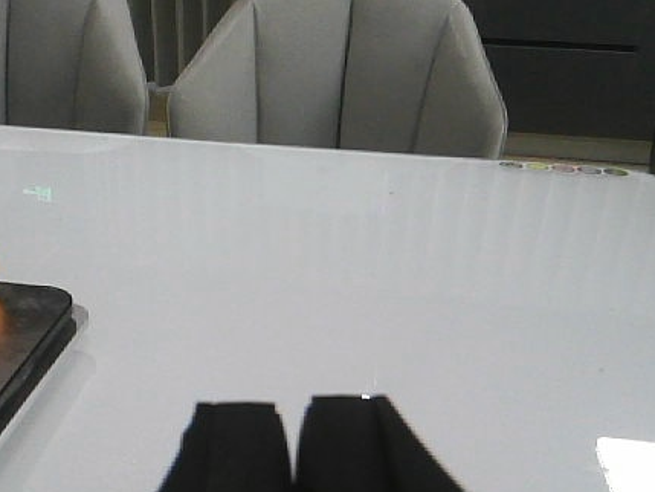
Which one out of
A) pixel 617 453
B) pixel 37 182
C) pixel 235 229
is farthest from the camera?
pixel 37 182

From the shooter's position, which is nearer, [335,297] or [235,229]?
[335,297]

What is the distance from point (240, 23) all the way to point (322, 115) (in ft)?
0.593

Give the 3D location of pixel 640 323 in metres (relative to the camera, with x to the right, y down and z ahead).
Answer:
(0.220, 0.054, 0.551)

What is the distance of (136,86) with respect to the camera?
104.8 cm

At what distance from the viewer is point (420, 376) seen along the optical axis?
18.51 inches

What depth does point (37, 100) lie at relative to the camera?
1137mm

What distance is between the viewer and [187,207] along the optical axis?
27.38 inches

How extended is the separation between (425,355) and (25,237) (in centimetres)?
34.6

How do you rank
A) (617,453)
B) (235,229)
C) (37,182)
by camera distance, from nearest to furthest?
(617,453), (235,229), (37,182)

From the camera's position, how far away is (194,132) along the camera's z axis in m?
1.068

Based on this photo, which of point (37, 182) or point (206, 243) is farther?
point (37, 182)

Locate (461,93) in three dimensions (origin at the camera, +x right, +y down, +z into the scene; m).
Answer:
(0.181, -0.205, 1.036)

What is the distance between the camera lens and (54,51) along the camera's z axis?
111.7cm

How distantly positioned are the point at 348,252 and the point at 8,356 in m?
0.307

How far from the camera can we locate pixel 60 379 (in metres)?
0.438

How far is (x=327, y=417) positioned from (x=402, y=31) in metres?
1.050

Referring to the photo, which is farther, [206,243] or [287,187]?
[287,187]

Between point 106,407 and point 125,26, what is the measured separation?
810 millimetres

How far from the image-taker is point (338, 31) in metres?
1.134

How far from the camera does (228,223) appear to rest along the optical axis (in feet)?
2.179

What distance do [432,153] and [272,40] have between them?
0.291 metres

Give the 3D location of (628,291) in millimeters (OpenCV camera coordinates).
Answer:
(228, 34, 594)
